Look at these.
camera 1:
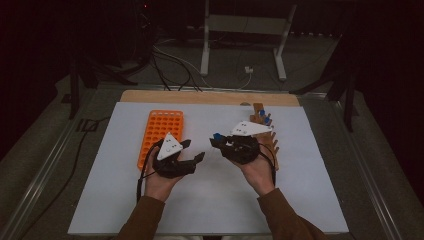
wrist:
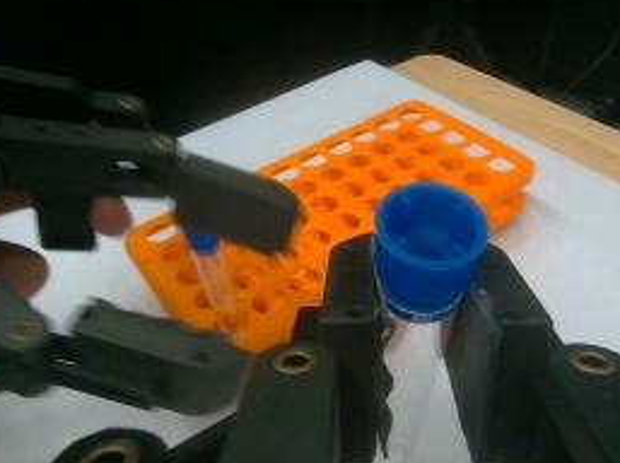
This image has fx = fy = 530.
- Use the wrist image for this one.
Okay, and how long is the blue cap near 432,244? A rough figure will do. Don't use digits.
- two centimetres
